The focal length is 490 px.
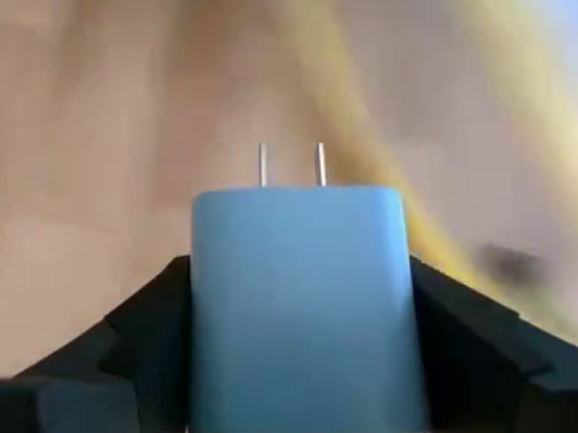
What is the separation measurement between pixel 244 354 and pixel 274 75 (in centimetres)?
16.6

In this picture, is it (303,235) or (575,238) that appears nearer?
(303,235)

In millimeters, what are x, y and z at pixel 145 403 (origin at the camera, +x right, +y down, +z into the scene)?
(-18, 24, 61)

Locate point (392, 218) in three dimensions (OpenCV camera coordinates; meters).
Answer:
(0.018, 0.000, 0.089)

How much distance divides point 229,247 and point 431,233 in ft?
0.538

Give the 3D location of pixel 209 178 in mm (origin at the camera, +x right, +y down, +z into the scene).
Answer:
(-34, -17, 207)

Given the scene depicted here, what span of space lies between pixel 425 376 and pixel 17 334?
0.523 ft

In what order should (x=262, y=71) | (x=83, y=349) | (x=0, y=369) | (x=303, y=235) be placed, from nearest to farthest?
(x=83, y=349) < (x=303, y=235) < (x=0, y=369) < (x=262, y=71)

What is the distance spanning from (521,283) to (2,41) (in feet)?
0.837

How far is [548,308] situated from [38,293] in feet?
0.743

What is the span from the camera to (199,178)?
20.6 cm

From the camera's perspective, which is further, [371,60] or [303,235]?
[371,60]

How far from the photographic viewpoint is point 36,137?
19.1cm

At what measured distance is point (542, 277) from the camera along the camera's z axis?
0.241 meters

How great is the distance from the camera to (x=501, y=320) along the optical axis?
76mm

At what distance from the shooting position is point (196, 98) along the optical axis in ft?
0.689

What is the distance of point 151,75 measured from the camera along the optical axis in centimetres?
20.6

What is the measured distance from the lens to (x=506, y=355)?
6.6cm

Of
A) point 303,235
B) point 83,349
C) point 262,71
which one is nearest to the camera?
point 83,349

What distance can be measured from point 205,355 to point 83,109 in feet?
0.506

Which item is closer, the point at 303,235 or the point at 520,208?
the point at 303,235

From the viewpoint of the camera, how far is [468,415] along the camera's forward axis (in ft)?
0.245

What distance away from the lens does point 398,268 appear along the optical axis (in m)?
0.086
